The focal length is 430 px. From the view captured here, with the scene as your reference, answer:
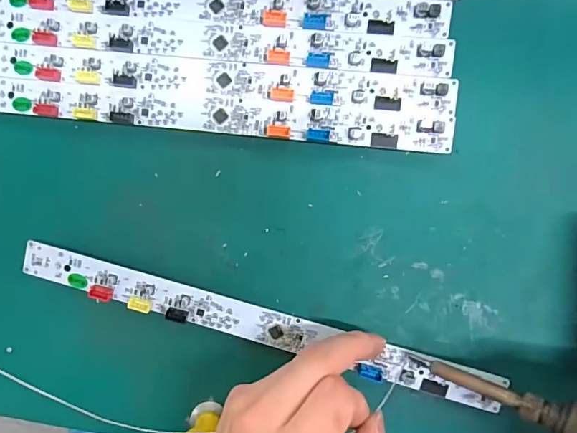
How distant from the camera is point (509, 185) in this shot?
270 millimetres

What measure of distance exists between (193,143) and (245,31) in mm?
71

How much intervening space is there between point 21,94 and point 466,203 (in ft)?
0.914

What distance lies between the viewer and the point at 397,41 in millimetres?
258

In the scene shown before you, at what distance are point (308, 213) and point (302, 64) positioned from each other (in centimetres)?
8.7

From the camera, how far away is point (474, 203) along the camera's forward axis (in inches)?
10.55

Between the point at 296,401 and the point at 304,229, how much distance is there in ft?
0.338

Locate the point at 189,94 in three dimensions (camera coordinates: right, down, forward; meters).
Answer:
(-0.060, -0.073, 0.256)

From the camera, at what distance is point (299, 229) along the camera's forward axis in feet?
0.871

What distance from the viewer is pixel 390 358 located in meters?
0.252

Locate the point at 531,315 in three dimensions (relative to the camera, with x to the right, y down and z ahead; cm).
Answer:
(14.0, 5.8, 26.5)

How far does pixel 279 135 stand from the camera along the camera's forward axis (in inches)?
9.95

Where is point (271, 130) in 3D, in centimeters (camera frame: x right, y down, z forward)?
(-1.1, -5.0, 25.2)

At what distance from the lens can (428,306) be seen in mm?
263

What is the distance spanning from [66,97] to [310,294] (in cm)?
19.2

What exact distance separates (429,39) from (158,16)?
0.519ft

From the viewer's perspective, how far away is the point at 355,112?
256 mm

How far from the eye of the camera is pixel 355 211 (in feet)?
0.872
